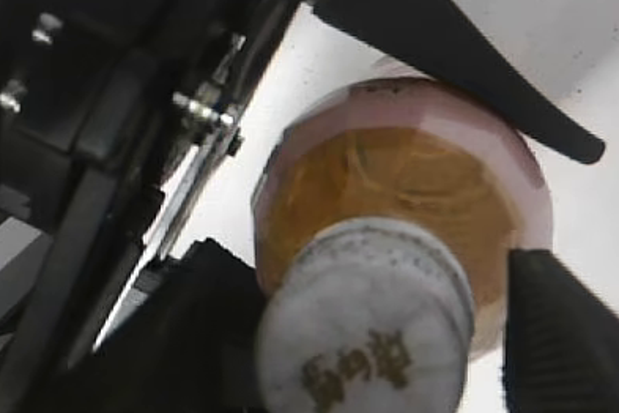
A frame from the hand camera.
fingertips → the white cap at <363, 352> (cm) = 2.3
